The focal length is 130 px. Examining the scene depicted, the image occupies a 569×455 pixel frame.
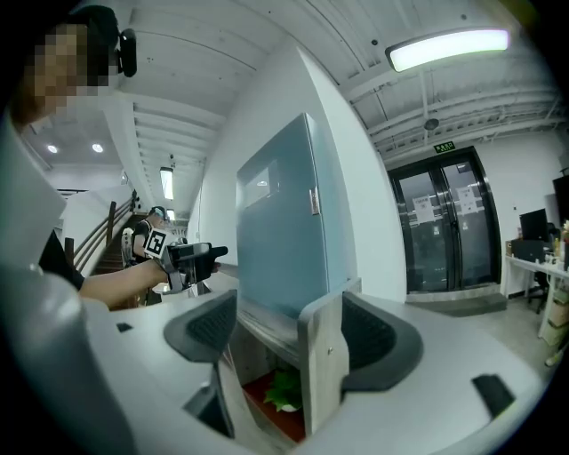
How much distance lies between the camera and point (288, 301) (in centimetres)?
18.4

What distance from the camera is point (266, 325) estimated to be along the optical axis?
0.552 feet

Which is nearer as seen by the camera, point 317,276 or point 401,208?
point 317,276

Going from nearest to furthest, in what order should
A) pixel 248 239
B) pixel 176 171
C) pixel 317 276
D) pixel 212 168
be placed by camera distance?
pixel 317 276
pixel 248 239
pixel 212 168
pixel 176 171

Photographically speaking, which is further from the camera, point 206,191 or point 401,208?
point 401,208

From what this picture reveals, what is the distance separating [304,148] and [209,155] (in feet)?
6.974

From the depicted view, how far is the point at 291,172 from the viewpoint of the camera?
199 mm

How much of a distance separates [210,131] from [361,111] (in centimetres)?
197.2

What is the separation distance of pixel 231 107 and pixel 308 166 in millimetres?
1661

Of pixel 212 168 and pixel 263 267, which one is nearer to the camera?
pixel 263 267

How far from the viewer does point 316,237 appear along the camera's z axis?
160mm

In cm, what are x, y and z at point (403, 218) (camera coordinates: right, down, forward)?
(226.0, -15.0, 211.1)

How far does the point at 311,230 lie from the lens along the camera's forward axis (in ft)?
0.543

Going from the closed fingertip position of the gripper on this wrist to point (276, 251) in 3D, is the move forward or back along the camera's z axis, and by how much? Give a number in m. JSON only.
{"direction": "forward", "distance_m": 0.104}

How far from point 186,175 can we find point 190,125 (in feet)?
4.298

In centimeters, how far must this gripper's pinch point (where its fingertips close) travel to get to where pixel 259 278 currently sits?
14.8

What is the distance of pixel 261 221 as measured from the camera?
0.809ft

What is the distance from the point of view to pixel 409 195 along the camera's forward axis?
2.012 meters

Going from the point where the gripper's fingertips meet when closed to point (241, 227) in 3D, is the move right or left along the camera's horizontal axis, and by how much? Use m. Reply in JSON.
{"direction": "left", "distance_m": 0.098}

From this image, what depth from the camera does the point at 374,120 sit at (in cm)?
133.0

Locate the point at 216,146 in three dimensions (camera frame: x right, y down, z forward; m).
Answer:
(-0.825, -0.945, 1.349)

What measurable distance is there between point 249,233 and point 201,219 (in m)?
1.690

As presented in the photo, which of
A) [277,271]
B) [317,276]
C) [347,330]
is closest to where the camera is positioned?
[347,330]

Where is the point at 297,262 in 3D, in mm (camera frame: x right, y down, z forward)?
(15, 50, 179)

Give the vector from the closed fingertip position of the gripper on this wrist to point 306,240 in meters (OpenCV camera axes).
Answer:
(0.033, -0.034, 0.064)

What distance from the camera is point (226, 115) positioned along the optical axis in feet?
3.646

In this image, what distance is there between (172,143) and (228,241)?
203.1 cm
